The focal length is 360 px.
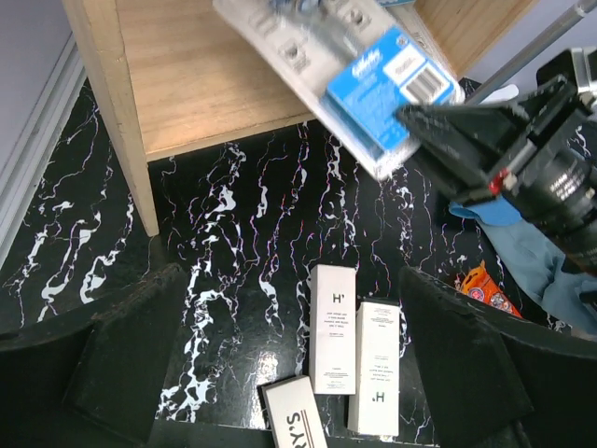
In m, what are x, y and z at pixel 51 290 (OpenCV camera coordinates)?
(-0.297, 0.076, 0.430)

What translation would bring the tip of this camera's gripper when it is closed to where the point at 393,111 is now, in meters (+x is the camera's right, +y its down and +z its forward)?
(0.073, -0.107, 0.126)

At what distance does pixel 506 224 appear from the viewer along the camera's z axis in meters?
0.655

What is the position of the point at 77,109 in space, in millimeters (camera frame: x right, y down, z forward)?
(-314, -166, 509)

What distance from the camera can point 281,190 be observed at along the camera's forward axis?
1.841ft

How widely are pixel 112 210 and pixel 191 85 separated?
0.786 ft

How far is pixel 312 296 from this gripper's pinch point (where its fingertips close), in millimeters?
359

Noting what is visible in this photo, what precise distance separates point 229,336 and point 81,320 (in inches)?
16.03

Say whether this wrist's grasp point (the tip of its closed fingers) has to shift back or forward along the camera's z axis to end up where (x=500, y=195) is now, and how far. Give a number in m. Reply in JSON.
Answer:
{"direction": "forward", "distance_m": 0.111}

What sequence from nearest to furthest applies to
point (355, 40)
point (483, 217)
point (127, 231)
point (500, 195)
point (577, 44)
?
point (500, 195) → point (355, 40) → point (127, 231) → point (483, 217) → point (577, 44)

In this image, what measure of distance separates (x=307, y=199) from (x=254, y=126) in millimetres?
248

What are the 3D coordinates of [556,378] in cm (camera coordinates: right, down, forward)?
(4.4, 2.6, 6.2)

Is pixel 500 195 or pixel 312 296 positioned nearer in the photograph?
pixel 500 195

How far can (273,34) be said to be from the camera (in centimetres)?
28.6

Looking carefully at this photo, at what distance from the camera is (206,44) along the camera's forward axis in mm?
347

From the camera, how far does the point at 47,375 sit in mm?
65

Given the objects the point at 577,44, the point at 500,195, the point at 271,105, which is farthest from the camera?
the point at 577,44

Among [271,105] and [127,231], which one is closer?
[271,105]

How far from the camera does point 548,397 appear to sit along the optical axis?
0.063 metres

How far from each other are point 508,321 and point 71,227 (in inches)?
19.83

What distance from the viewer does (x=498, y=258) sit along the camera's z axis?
0.644m

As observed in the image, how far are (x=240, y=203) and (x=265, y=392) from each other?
0.845 ft

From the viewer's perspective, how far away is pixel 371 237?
58.1cm

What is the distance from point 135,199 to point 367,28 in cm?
29.7

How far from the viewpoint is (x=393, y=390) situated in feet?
1.560

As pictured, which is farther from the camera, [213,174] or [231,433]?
[213,174]

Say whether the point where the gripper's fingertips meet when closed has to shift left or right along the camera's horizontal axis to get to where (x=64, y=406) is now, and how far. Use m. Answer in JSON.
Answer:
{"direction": "left", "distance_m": 0.044}
